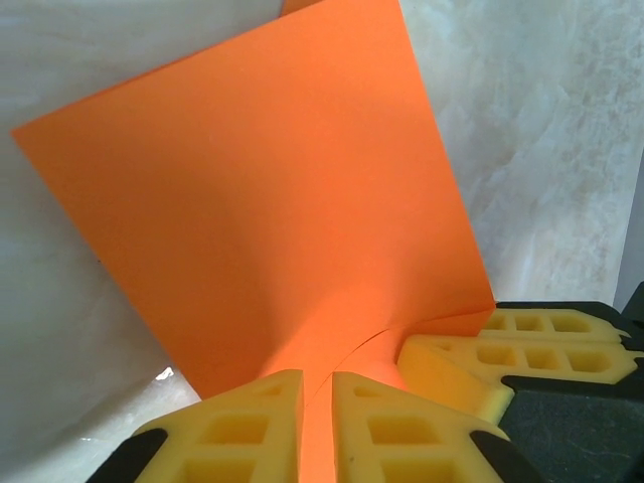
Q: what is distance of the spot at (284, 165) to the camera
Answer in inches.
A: 3.6
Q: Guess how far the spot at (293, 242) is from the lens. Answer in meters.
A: 0.095
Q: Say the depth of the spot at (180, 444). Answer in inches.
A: 2.4
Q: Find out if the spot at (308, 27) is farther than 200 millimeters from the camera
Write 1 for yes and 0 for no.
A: 0
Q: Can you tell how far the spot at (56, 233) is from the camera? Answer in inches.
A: 3.0
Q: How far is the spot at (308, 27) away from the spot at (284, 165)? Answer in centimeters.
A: 3.1
